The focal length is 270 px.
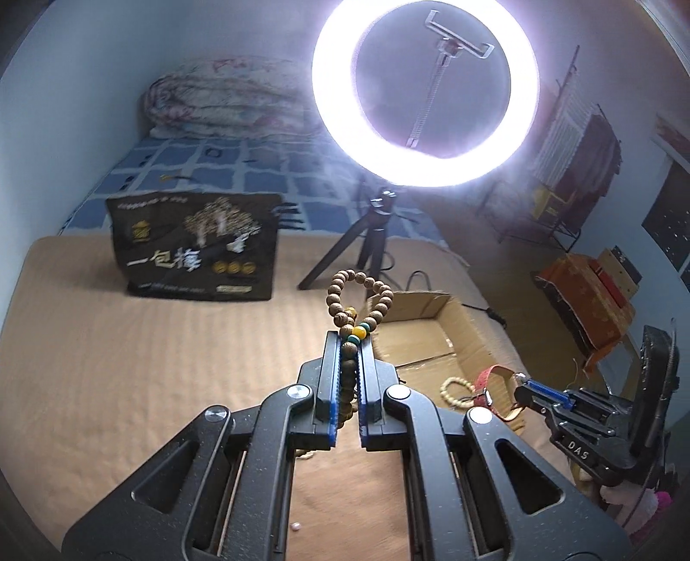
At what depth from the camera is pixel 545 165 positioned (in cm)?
140.8

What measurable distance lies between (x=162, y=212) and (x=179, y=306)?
0.14 metres

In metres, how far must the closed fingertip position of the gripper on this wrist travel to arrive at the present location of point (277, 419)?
0.07

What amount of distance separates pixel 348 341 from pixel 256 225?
0.25m

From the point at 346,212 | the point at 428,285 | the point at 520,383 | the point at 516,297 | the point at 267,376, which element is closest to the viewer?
the point at 520,383

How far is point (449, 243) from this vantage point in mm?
1410

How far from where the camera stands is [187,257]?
309mm

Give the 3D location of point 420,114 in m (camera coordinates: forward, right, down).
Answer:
(0.242, 0.081, -0.170)

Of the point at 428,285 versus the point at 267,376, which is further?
the point at 428,285

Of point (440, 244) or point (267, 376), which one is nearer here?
point (267, 376)

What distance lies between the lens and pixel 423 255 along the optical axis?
59.5 cm

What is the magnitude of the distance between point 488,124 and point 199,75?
0.90m

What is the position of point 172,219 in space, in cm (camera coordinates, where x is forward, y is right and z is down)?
(27.4, -21.4, -6.4)

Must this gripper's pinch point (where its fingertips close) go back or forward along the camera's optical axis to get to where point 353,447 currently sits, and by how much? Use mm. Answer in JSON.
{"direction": "forward", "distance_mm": 129}

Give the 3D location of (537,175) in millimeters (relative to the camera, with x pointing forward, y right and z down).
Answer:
(1469, 1394, -702)

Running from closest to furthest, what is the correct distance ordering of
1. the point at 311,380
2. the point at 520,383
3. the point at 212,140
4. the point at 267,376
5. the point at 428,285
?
the point at 311,380, the point at 520,383, the point at 267,376, the point at 428,285, the point at 212,140

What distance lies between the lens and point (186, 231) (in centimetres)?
29.0

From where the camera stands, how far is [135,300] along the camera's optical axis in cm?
29.7

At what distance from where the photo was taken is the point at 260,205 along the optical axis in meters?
0.30

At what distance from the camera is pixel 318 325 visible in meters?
0.38

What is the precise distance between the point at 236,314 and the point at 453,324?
1.117ft

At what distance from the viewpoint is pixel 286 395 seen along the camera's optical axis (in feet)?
0.25

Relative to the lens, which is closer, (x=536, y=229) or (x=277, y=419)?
(x=277, y=419)

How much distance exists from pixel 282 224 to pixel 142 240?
31.2 cm

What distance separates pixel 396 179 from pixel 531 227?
8.767 ft

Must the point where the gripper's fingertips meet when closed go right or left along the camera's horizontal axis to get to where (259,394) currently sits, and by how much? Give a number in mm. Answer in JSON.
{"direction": "left", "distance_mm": 101}

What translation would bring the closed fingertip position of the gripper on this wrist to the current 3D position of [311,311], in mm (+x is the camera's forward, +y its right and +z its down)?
(262, -51, 24)
